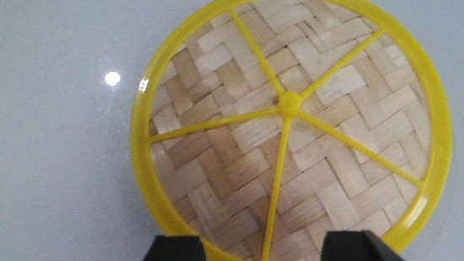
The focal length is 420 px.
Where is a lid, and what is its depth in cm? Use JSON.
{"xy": [290, 131], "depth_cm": 26.4}
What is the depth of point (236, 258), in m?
0.261
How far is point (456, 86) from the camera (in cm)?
31.3
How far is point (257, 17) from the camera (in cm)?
30.2
